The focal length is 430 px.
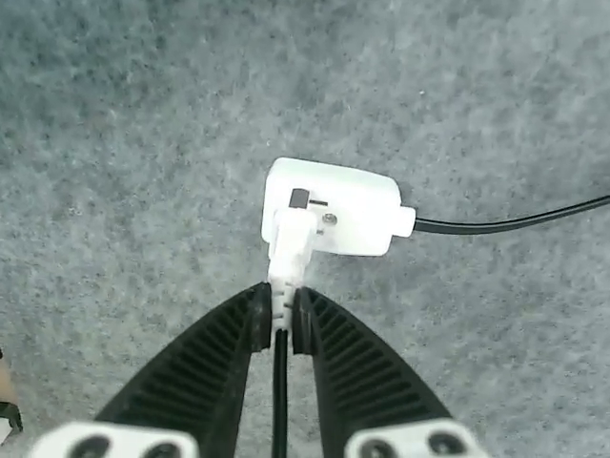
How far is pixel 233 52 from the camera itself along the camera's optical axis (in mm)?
151

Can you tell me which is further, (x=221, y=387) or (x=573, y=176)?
(x=573, y=176)

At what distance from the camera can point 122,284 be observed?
0.200 m

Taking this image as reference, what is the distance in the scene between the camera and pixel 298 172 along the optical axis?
0.517 ft

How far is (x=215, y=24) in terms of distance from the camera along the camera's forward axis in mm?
147

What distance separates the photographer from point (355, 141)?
164mm

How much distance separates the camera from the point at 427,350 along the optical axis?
0.687 feet

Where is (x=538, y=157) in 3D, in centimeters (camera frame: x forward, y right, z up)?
(16.3, 8.5, 2.7)

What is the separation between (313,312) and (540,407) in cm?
17.4

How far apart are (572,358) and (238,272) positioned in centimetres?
16.6

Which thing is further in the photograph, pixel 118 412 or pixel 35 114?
pixel 35 114

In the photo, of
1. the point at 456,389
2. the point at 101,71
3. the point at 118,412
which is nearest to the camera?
the point at 118,412

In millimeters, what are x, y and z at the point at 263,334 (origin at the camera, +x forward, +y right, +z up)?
(118, -14, -29)

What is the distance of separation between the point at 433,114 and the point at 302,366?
0.137 meters

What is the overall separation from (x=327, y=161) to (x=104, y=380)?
0.171m

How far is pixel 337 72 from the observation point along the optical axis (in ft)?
0.501

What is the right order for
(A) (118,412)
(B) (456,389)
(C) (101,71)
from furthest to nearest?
(B) (456,389)
(C) (101,71)
(A) (118,412)

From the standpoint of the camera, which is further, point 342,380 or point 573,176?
point 573,176

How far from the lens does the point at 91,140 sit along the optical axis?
16.9cm

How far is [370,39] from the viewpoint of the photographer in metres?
0.148

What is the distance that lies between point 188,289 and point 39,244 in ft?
0.223

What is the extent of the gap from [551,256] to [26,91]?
0.219 m

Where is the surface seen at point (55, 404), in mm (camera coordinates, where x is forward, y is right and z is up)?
(243, -146, -99)
